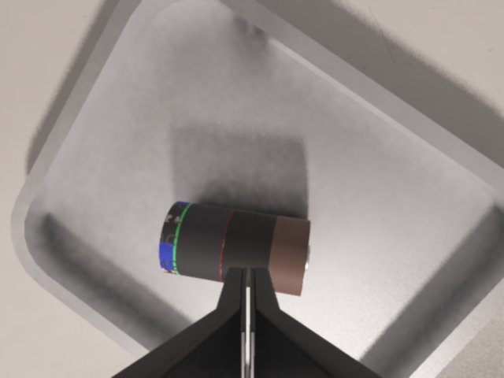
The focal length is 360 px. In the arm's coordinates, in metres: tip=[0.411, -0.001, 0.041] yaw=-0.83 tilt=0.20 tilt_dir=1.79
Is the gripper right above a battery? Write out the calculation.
Battery: pixel (235, 243)
Where the gripper would land: (261, 266)
Gap right in the picture ~ -0.012 m
Gap up in the picture ~ 0.008 m
Picture right, in the arm's axes = (cos(yaw), sin(yaw)) = (cos(-0.83), sin(-0.83)) = (0.675, -0.738)
Picture up, in the arm's axes = (-sin(yaw), cos(yaw)) = (0.738, 0.675)
Move = gap right * picture right + gap up * picture up = -0.012 * (0.675, -0.738) + 0.008 * (0.738, 0.675) = (-0.002, 0.014) m
Target = tip + move = (0.411, -0.001) + (-0.002, 0.014) = (0.409, 0.013) m
Distance to move = sqrt((-0.002)**2 + 0.014**2) = 0.014 m
Lined up (within 0.02 m)? 0.014 < 0.02, so yes
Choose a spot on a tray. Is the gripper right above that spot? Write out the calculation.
Tray: pixel (266, 150)
Where the gripper would land: (261, 266)
Gap right in the picture ~ -0.003 m
Gap up in the picture ~ 0.044 m
Picture right, in the arm's axes = (cos(yaw), sin(yaw)) = (cos(-0.83), sin(-0.83)) = (0.675, -0.738)
Picture up, in the arm's axes = (-sin(yaw), cos(yaw)) = (0.738, 0.675)
Move = gap right * picture right + gap up * picture up = -0.003 * (0.675, -0.738) + 0.044 * (0.738, 0.675) = (0.030, 0.032) m
Target = tip + move = (0.411, -0.001) + (0.030, 0.032) = (0.441, 0.031) m
Distance to move = sqrt(0.030**2 + 0.032**2) = 0.044 m
Lined up (within 0.02 m)? 0.044 >= 0.02, so no
